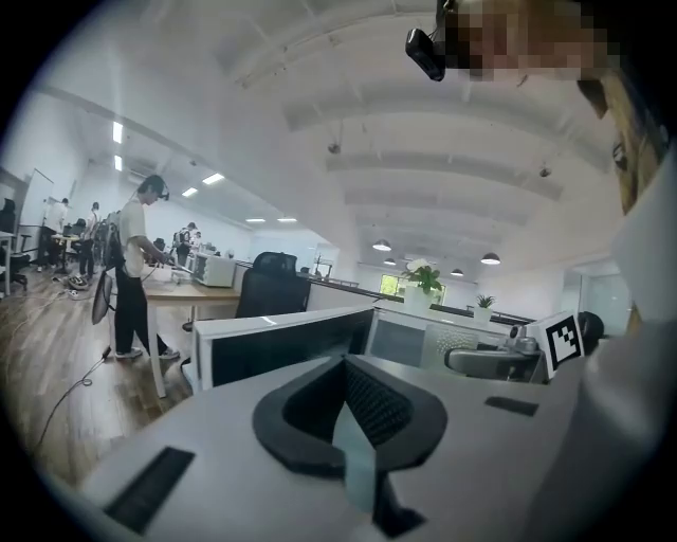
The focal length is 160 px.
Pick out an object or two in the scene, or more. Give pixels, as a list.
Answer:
- ceiling lamps (491,258)

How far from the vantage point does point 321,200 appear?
3801 millimetres

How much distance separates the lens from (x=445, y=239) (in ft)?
14.34

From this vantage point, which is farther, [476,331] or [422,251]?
[422,251]

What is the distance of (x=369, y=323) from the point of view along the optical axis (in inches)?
14.49

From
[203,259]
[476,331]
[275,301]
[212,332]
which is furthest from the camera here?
[203,259]

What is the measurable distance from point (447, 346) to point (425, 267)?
0.905ft

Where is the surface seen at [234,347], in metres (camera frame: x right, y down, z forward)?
(-0.083, 0.059, 0.105)

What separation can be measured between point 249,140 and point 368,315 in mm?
3010

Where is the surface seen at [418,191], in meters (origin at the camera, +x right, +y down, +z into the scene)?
(1.853, -1.935, 3.344)

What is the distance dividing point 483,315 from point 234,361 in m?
0.57

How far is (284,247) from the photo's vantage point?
4.63 m

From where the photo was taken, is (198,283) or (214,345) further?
(198,283)

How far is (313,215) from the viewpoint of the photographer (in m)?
3.79

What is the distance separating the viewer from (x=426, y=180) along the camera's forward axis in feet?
9.70

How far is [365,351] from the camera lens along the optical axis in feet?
1.24

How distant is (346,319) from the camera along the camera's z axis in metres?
0.27

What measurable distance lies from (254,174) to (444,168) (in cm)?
346.8
